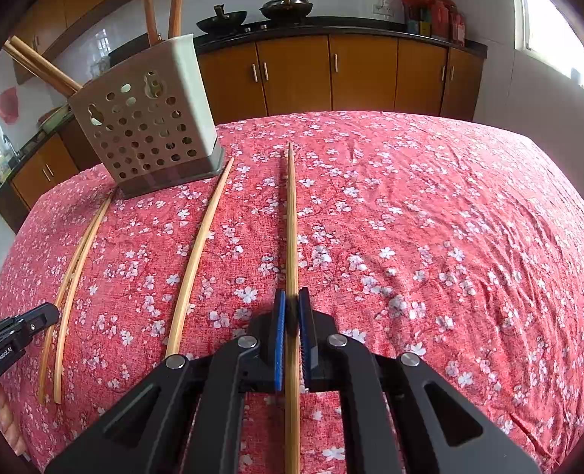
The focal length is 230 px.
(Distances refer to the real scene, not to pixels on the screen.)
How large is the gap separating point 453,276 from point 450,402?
0.342 ft

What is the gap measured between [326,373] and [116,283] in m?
0.172

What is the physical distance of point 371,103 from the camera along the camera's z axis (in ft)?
3.911

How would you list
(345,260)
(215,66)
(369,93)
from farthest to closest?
(369,93) > (215,66) > (345,260)

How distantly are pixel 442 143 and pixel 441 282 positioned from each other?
0.687ft

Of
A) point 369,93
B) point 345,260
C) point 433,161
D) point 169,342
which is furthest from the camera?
point 369,93

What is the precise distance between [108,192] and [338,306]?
313 mm

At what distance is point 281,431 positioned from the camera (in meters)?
0.084

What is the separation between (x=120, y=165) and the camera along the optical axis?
189 mm

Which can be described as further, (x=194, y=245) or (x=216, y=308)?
(x=194, y=245)

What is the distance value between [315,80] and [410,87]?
605 mm

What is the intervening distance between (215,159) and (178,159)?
0.038 m

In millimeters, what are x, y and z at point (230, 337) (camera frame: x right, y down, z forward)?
(-34, 56, 118)

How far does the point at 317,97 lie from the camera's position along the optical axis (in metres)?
1.157

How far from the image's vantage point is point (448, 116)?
122.4 centimetres

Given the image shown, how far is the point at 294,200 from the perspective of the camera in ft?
0.584

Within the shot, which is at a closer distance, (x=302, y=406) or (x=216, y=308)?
(x=302, y=406)

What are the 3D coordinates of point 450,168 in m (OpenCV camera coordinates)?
(0.169, -0.073, 0.200)

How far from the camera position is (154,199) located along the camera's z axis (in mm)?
210

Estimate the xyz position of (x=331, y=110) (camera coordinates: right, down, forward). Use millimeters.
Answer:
(235, -751, 1225)

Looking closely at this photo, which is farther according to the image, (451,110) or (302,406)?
(451,110)

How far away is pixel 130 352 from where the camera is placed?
0.111m

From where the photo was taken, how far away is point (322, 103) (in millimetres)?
1191
